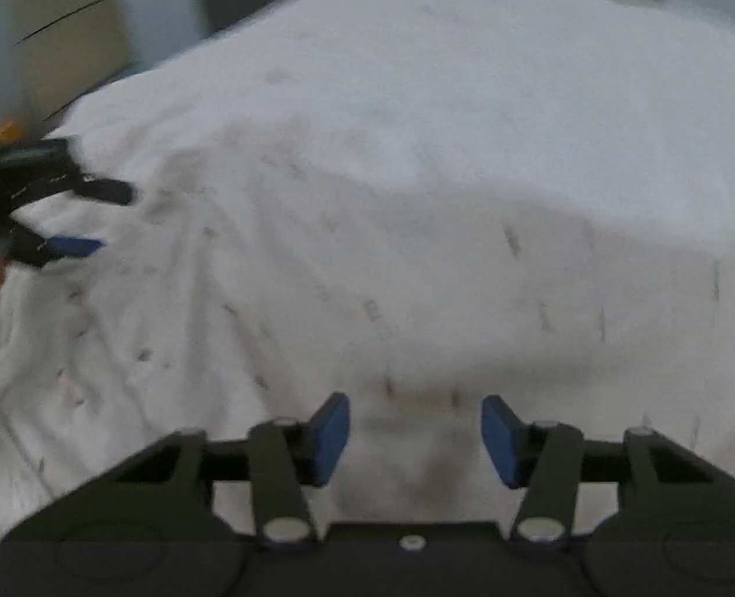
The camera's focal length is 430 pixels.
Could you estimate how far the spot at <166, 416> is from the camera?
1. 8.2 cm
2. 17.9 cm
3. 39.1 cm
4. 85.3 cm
2

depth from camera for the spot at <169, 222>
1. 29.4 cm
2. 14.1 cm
1

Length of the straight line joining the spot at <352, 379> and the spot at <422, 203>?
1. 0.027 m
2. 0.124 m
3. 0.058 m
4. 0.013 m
2

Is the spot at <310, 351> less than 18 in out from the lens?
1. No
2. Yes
2

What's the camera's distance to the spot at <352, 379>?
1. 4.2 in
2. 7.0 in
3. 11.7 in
2

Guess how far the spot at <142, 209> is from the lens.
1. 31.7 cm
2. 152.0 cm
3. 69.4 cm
1

